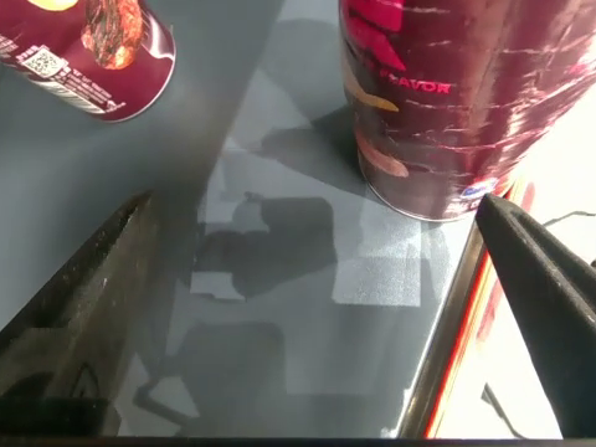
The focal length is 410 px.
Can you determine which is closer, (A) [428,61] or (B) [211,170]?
(A) [428,61]

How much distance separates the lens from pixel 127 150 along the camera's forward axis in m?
0.214

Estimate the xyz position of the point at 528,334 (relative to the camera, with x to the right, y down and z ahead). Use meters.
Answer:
(0.058, 0.028, 0.102)

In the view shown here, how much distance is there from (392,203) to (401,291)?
37 millimetres

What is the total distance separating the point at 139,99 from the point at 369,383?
0.580 ft

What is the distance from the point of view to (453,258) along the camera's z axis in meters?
0.167

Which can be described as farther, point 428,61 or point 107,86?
point 107,86

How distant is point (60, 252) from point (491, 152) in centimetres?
21.0

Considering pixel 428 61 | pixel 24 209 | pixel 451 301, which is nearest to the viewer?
pixel 428 61

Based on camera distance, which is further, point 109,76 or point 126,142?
point 126,142

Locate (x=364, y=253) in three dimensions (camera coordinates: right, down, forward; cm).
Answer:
(2.9, 1.3, 17.5)

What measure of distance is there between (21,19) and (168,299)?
128mm

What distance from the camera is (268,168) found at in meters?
0.193

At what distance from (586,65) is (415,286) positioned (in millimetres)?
109

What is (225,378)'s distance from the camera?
178mm

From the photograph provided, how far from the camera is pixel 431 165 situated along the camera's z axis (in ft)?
0.385

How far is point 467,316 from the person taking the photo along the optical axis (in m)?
0.160

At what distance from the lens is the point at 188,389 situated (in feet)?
0.593

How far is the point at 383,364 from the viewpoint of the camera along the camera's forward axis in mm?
164

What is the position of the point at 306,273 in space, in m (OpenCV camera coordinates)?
(0.004, 0.022, 0.179)

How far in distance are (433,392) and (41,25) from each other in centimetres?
20.9

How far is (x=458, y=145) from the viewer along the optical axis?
10.3 cm

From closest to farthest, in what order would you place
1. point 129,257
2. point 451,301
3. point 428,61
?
1. point 428,61
2. point 129,257
3. point 451,301
